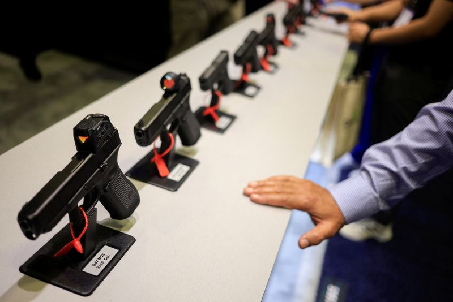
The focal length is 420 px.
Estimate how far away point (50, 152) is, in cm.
71.4
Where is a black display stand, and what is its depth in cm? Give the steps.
Pixel: (75, 261)
Edges: (22, 272), (133, 243)
Span in pixels = sqrt((133 - 22)**2 + (272 - 243)**2) = 115 px
Actual span ~ 15.2 cm
Depth = focal length * actual span / span in pixels = 420 * 15.2 / 115 = 55.5 cm
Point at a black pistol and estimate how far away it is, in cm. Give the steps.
Pixel: (83, 181)
Edges: (29, 238), (120, 142)
Span in pixels = sqrt((120 - 29)**2 + (238 - 142)**2) = 132 px
Actual span ~ 16.8 cm
Depth = focal length * actual span / span in pixels = 420 * 16.8 / 132 = 53.5 cm
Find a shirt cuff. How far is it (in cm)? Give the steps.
Pixel: (355, 198)
Edges: (341, 181), (370, 215)
Span in pixels = sqrt((370 - 341)**2 + (215 - 181)**2) = 45 px
Actual span ~ 7.2 cm
Depth = focal length * actual span / span in pixels = 420 * 7.2 / 45 = 67.2 cm
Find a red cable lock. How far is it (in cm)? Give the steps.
Pixel: (75, 240)
Edges: (64, 255), (86, 214)
Span in pixels = sqrt((86 - 64)**2 + (255 - 214)**2) = 47 px
Actual span ~ 6.2 cm
Depth = focal length * actual span / span in pixels = 420 * 6.2 / 47 = 55.4 cm
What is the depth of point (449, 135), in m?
0.628
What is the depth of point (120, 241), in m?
0.596
